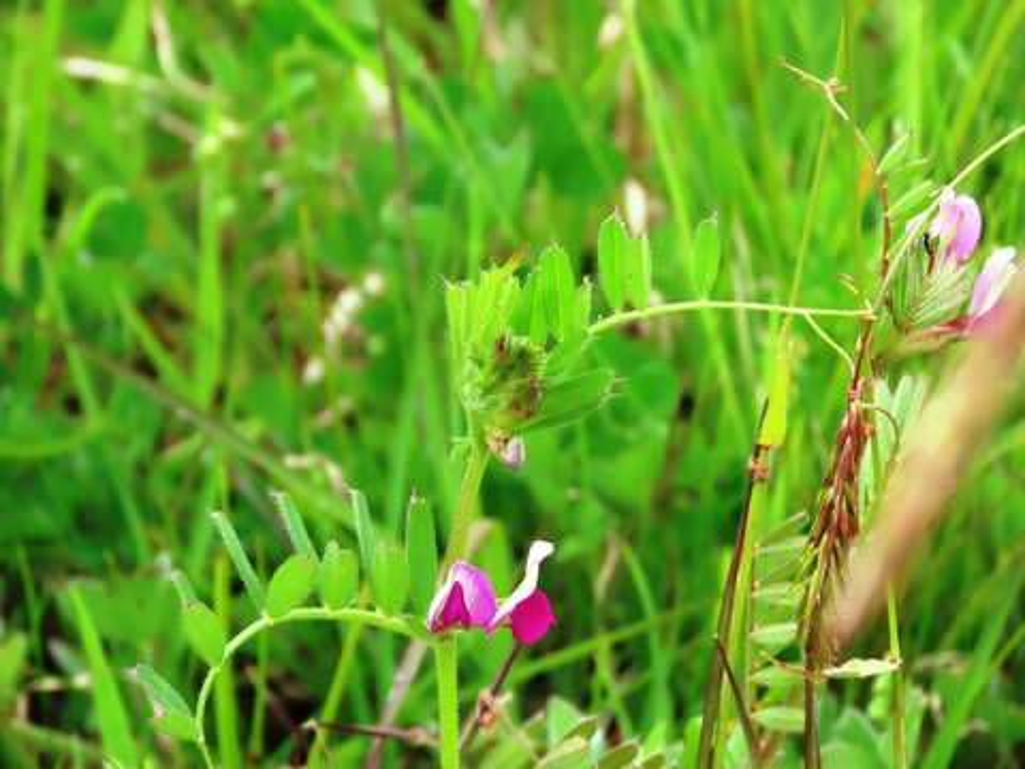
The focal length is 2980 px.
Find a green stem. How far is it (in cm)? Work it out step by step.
Position in the image: (718, 306)
Endpoints: (588, 327), (868, 310)
Size in pixels = √((868 - 588)² + (327 - 310)²) = 281 px
Actual size ≈ 4.0 cm
Distance from the camera = focal length · actual size / size in pixels = 2980 · 4.0 / 281 = 42.4 cm
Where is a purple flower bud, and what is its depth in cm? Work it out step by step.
Position in the image: (483, 607)
Endpoints: (430, 607), (547, 597)
Size in pixels = √((547 - 430)² + (607 - 597)²) = 117 px
Actual size ≈ 1.6 cm
Distance from the camera = focal length · actual size / size in pixels = 2980 · 1.6 / 117 = 40.8 cm
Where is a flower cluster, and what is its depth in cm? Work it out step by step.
Position in the image: (959, 250)
Endpoints: (947, 191), (991, 317)
Size in pixels = √((991 - 947)² + (317 - 191)²) = 133 px
Actual size ≈ 1.9 cm
Distance from the camera = focal length · actual size / size in pixels = 2980 · 1.9 / 133 = 42.6 cm
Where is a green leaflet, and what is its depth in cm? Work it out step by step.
Position in the image: (291, 586)
Endpoints: (270, 616), (308, 556)
Size in pixels = √((308 - 270)² + (616 - 556)²) = 71 px
Actual size ≈ 1.0 cm
Distance from the camera = focal length · actual size / size in pixels = 2980 · 1.0 / 71 = 42.0 cm
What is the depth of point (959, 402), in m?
0.28
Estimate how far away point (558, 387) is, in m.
0.42
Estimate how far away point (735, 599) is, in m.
0.44
